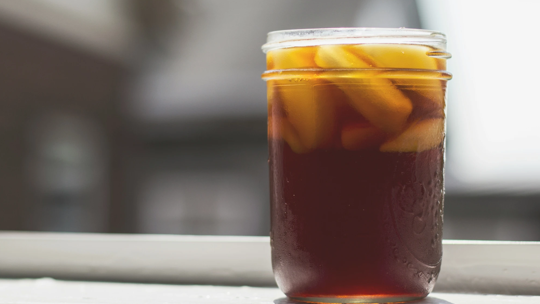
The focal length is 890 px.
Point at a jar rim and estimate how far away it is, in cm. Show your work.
Position in the image: (353, 37)
Edge pixels: (268, 38), (445, 35)
Size in pixels = sqrt((445 - 268)^2 + (38 - 35)^2) = 177 px
Physical size ≈ 8.2 cm
Depth = focal length * physical size / size in pixels = 890 * 8.2 / 177 = 41.2 cm
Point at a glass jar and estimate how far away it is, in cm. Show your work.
Position in the image: (356, 162)
Edge pixels: (356, 28), (356, 302)
Size in pixels = 302 - 28 = 274 px
Physical size ≈ 12.2 cm
Depth = focal length * physical size / size in pixels = 890 * 12.2 / 274 = 39.6 cm
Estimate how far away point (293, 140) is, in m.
0.40
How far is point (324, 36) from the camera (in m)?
0.42
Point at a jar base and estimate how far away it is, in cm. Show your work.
Position in the image: (357, 300)
Edge pixels: (290, 298), (425, 296)
Size in pixels = sqrt((425 - 290)^2 + (298 - 296)^2) = 135 px
Physical size ≈ 6.0 cm
Depth = focal length * physical size / size in pixels = 890 * 6.0 / 135 = 39.6 cm
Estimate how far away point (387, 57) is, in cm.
39.9
